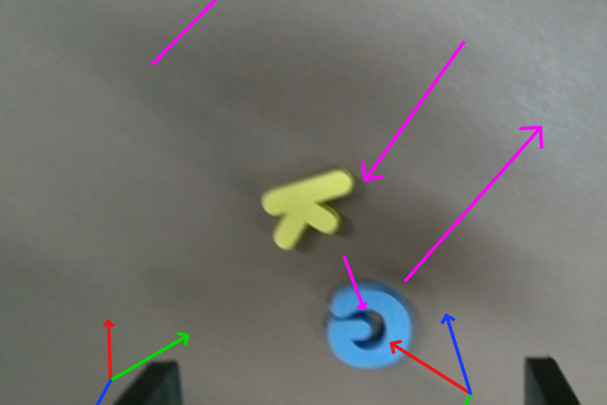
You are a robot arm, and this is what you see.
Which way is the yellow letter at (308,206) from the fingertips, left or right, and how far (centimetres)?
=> left by 1.9
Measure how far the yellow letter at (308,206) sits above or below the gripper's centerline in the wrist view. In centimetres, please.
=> up by 3.6
